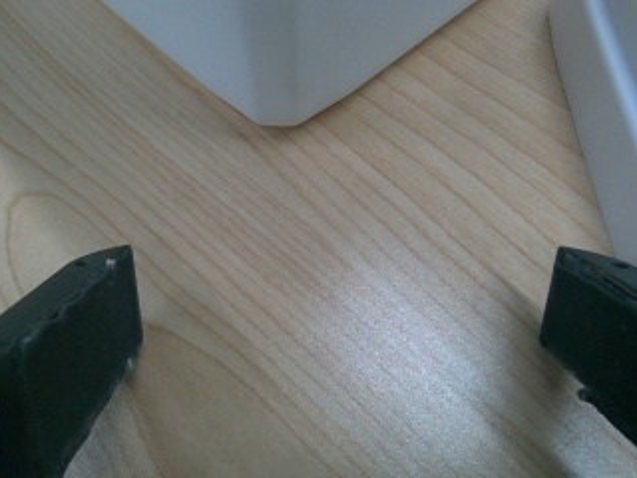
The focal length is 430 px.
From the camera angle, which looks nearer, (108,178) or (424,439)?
(424,439)

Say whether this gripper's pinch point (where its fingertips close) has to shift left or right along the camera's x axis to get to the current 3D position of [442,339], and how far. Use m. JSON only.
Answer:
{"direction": "right", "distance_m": 0.024}

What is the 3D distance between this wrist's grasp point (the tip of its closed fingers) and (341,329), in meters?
0.019

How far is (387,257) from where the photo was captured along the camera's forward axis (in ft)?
0.355

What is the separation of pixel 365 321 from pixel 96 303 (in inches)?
2.25

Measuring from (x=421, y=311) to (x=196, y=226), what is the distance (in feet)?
0.196

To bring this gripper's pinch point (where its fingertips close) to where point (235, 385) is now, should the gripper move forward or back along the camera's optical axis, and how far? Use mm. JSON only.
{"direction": "back", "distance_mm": 19}

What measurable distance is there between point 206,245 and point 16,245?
0.158 ft

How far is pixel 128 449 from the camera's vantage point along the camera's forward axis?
0.285 feet

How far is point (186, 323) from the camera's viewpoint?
0.325ft

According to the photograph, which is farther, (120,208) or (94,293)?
(120,208)

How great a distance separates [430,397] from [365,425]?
1.5 centimetres

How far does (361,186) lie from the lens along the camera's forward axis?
0.117 metres

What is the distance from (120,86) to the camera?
132 millimetres

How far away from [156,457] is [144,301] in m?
0.034

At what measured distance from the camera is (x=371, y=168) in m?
0.120

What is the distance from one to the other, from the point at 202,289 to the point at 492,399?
2.74 inches

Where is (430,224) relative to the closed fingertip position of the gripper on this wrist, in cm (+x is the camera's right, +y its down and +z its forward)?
(2.4, -1.0, 0.0)

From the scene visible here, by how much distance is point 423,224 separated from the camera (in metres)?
0.113

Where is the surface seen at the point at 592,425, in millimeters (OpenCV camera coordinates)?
(57, 39, 92)

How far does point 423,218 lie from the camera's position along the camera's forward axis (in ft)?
0.373

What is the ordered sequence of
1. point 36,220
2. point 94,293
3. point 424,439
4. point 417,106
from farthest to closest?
point 417,106, point 36,220, point 424,439, point 94,293

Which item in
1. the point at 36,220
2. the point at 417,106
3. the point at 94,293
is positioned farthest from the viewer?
the point at 417,106

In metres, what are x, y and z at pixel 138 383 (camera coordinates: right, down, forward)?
(-0.039, 0.031, 0.093)

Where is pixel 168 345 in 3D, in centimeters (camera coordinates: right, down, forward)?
(-3.4, 2.4, 9.7)

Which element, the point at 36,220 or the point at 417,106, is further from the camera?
the point at 417,106

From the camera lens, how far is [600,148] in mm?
118
